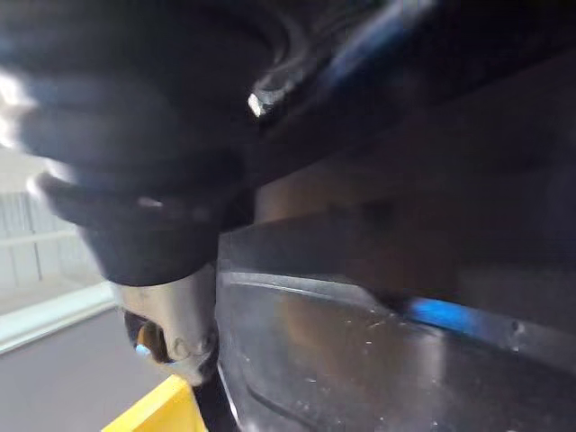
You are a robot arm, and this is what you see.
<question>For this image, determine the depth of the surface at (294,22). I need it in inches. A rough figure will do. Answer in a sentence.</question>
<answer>From the lens, the surface at (294,22) is about 3 inches away.</answer>
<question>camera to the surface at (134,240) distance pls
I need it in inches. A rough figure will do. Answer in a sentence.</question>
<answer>The camera sees the surface at (134,240) at a depth of 3 inches.</answer>
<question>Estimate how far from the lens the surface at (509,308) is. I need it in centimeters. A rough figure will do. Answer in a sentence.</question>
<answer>Seen from the camera, the surface at (509,308) lies at a depth of 7 centimeters.</answer>
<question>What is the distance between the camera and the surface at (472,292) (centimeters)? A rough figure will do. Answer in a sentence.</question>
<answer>Relative to the camera, the surface at (472,292) sits at a depth of 7 centimeters.</answer>
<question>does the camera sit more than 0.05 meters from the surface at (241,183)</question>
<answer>yes</answer>
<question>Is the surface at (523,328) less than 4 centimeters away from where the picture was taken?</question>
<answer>no</answer>
